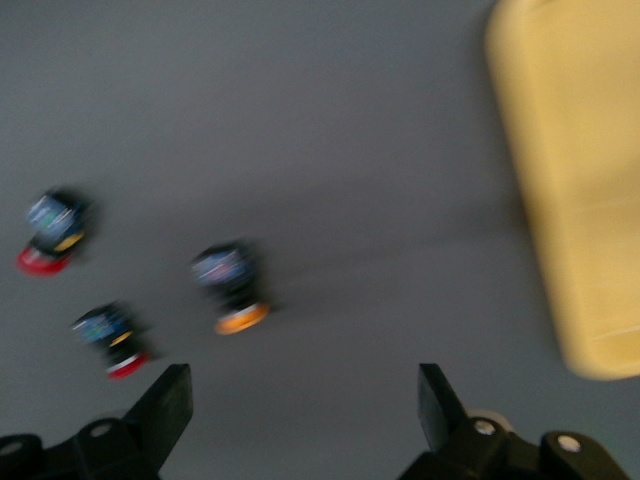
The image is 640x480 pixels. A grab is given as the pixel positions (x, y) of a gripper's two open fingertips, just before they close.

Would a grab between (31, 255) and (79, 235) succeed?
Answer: No

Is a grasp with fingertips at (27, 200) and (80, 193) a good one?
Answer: No

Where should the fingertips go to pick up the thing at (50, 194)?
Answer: [[29, 229], [83, 254]]

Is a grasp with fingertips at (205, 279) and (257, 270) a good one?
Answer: Yes

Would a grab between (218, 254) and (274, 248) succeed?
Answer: No

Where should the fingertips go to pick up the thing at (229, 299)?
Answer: [[208, 296], [272, 283]]

